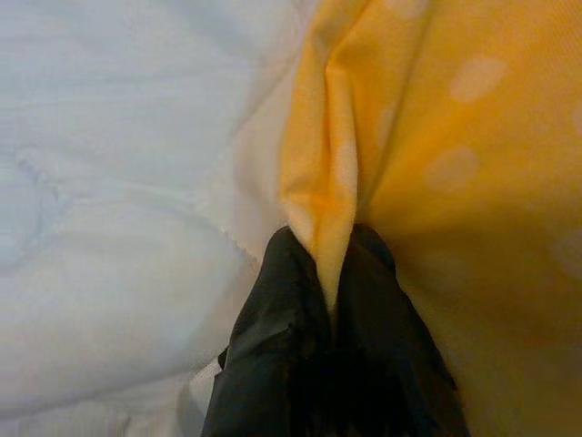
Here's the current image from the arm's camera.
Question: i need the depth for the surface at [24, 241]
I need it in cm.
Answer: Somewhere near 9.5 cm.

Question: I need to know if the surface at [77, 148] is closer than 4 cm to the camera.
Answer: Nope

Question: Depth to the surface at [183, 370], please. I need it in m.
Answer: 0.093 m or so.

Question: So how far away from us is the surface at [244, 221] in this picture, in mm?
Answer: Somewhere near 97 mm.

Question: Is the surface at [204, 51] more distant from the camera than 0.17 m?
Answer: Nope

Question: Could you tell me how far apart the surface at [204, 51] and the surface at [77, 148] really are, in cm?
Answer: ~4.3 cm

